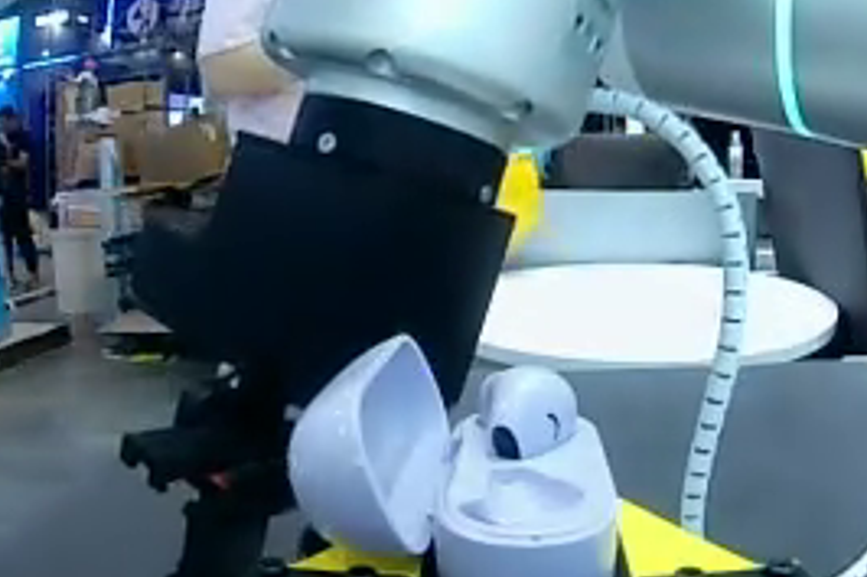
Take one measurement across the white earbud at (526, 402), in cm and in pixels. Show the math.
Physical size ≈ 1.3 cm
Endpoints: (516, 371), (543, 451)
Size in the image = √((543 - 516)² + (451 - 371)²) = 84 px
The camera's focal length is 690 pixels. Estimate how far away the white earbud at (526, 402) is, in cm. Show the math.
Depth = focal length × physical size / size in the image = 690 × 1.3 / 84 = 10.7 cm
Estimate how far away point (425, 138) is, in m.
0.16
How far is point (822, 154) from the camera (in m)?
1.04
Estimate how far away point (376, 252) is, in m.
0.16
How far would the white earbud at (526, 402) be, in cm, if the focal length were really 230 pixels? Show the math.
Depth = focal length × physical size / size in the image = 230 × 1.3 / 84 = 3.6 cm
